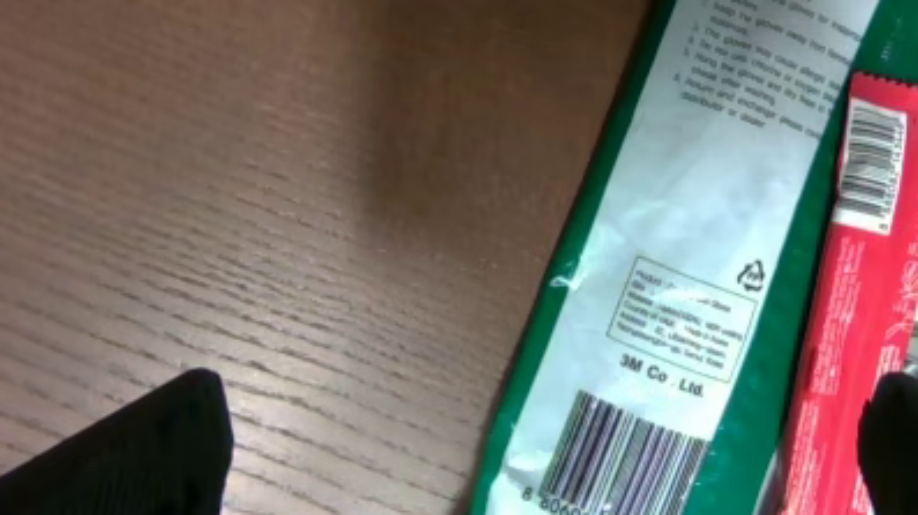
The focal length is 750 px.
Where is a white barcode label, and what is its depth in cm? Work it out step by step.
Location: (875, 123)
Endpoints: (863, 226), (879, 107)
Size in pixels = √((879 - 863)² + (226 - 107)²) = 120 px
Actual size ≈ 3.1 cm
Depth = focal length · actual size / size in pixels = 750 · 3.1 / 120 = 19.4 cm
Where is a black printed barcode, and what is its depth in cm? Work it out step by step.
Location: (623, 467)
Endpoints: (559, 443), (687, 496)
Size in pixels = √((687 - 559)² + (496 - 443)²) = 139 px
Actual size ≈ 3.5 cm
Depth = focal length · actual size / size in pixels = 750 · 3.5 / 139 = 18.9 cm
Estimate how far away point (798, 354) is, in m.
0.193
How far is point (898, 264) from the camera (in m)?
0.192
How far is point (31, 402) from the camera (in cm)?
18.4
